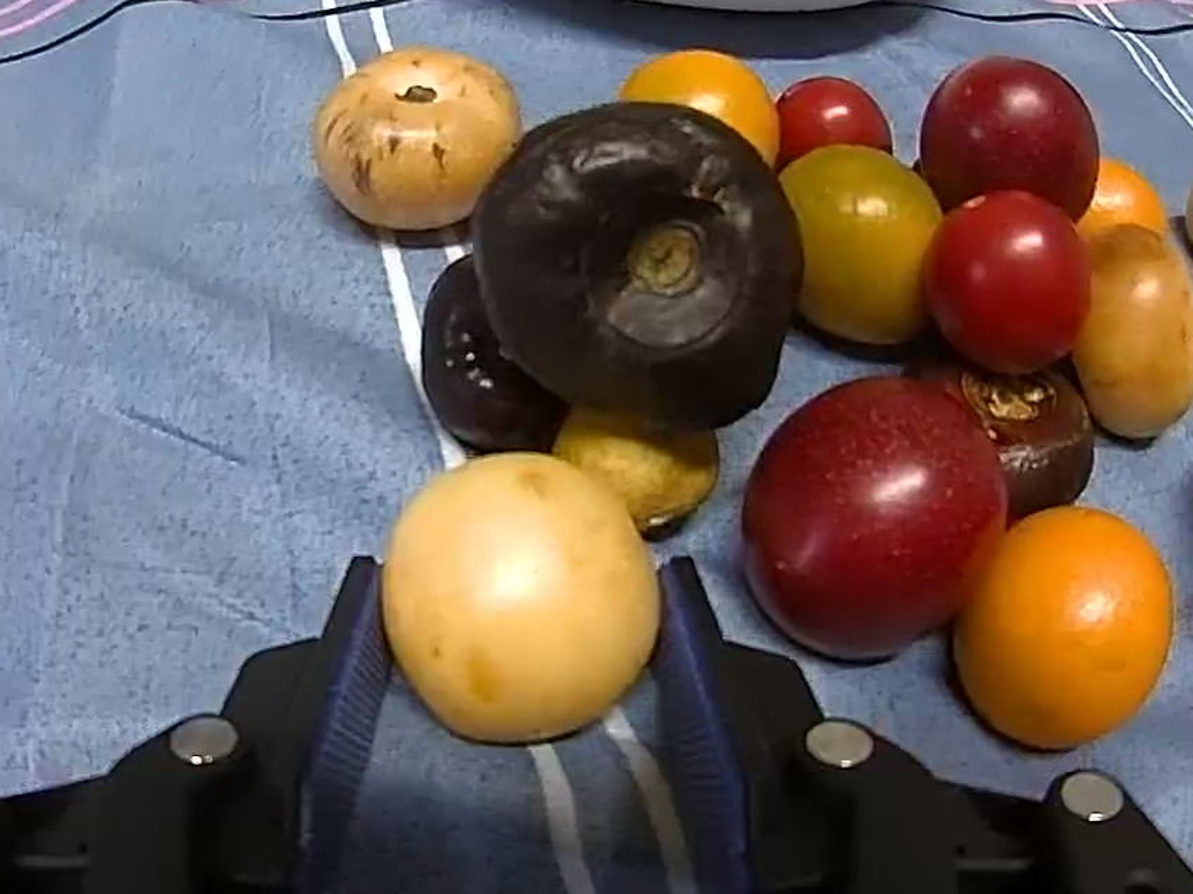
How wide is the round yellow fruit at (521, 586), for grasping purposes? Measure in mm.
35 millimeters
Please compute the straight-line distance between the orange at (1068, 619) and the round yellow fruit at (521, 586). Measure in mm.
79 millimeters
